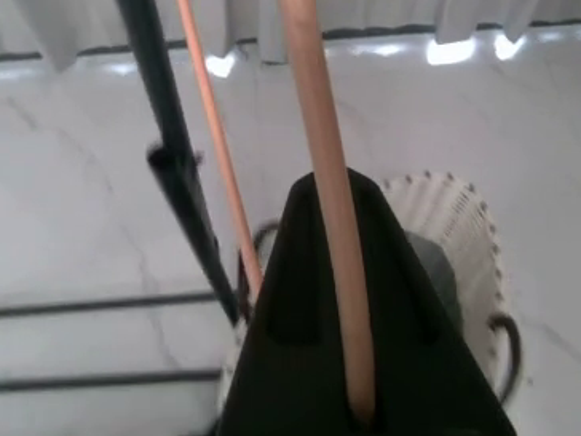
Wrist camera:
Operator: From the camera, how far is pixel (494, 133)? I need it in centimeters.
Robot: I'd estimate 126.9 centimetres.
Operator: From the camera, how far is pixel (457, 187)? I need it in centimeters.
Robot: I'd estimate 73.2 centimetres.
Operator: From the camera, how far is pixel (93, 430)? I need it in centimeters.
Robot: I'd estimate 99.1 centimetres.
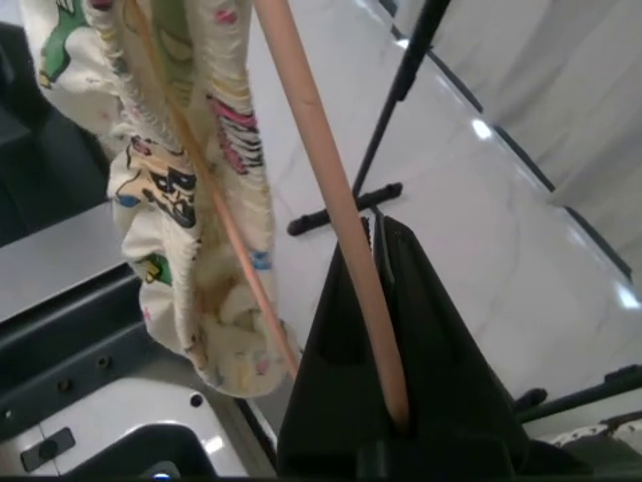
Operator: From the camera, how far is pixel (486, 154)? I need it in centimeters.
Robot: I'd estimate 156.8 centimetres.
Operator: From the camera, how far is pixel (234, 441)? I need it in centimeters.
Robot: I'd estimate 27.1 centimetres.
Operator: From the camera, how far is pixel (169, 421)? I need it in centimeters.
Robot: I'd estimate 26.7 centimetres.
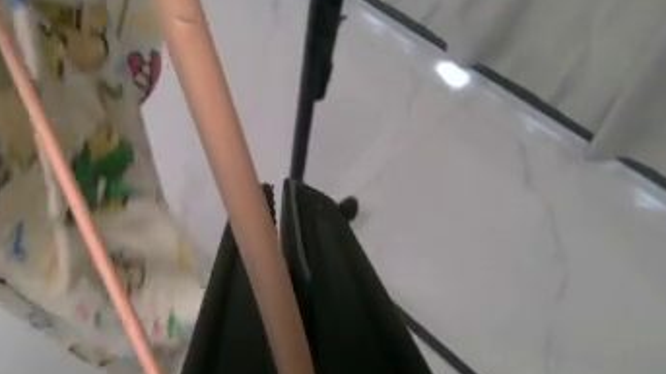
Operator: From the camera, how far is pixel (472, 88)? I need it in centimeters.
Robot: I'd estimate 162.7 centimetres.
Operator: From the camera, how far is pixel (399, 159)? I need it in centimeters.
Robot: I'd estimate 146.3 centimetres.
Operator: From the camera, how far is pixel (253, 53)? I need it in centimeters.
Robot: I'd estimate 160.4 centimetres.
